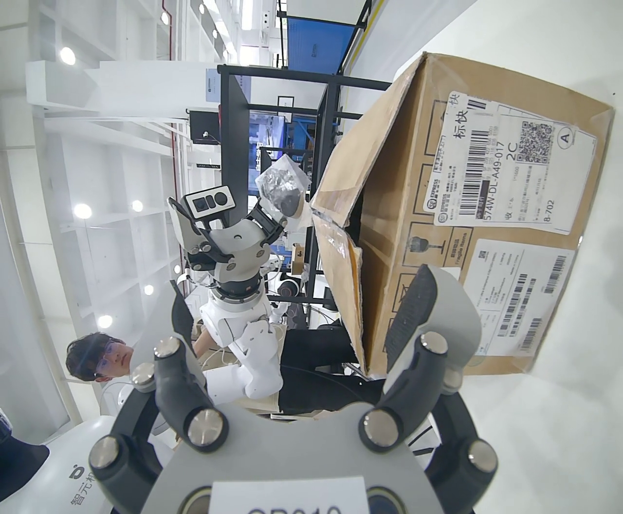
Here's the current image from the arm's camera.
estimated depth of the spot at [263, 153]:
173 cm
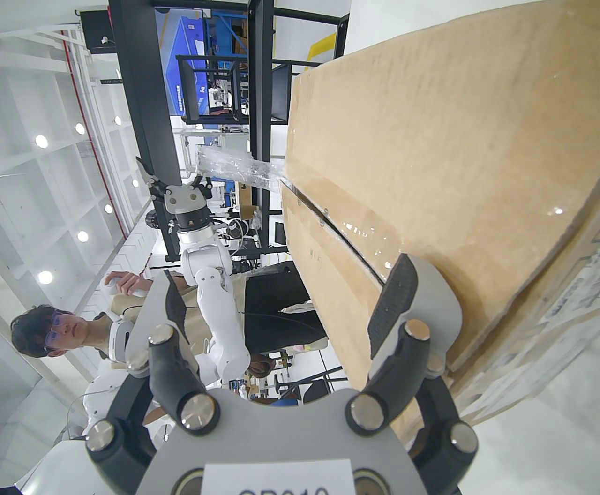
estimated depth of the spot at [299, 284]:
96 cm
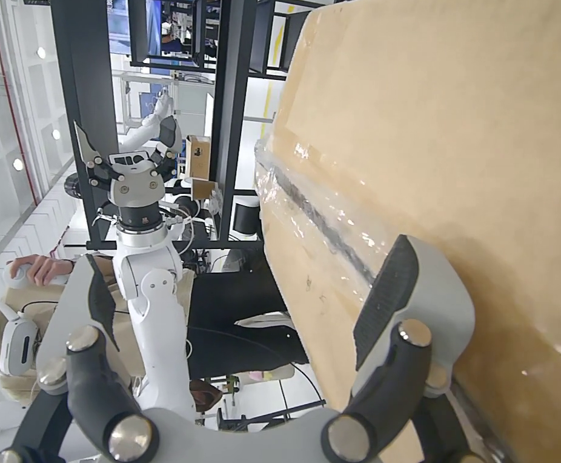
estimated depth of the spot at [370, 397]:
7 cm
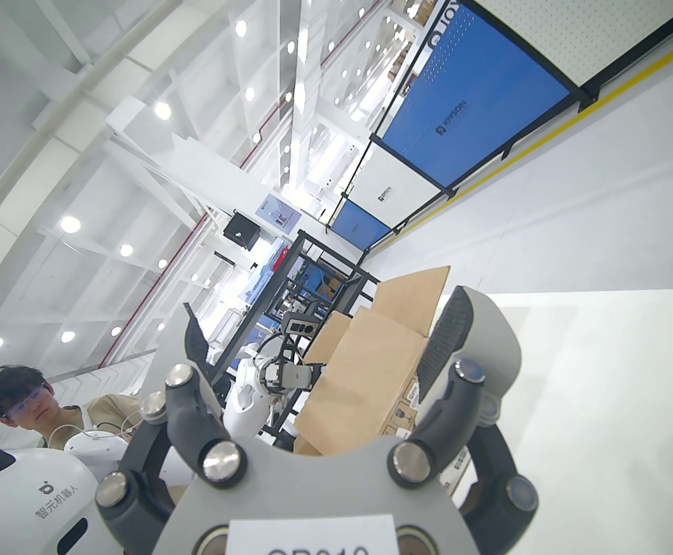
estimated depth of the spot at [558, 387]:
33 cm
